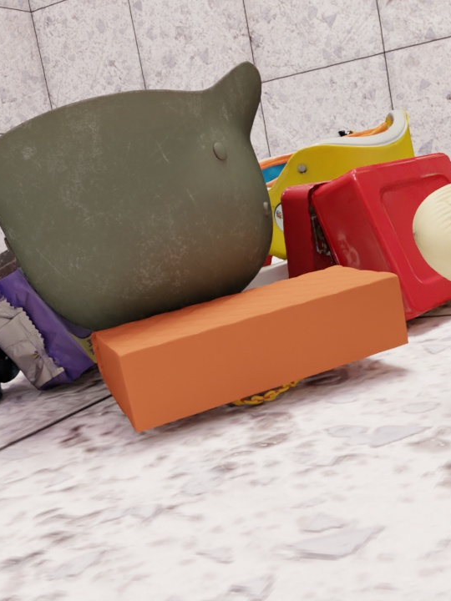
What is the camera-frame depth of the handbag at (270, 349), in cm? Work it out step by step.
Edges: (104, 383), (402, 299)
Actual size across the view ≈ 19.5 cm
Size in pixels = √((402 - 104)² + (383 - 299)²) = 310 px
Focal length ≈ 770 px
Distance = focal length · actual size / size in pixels = 770 · 19.5 / 310 = 48.4 cm
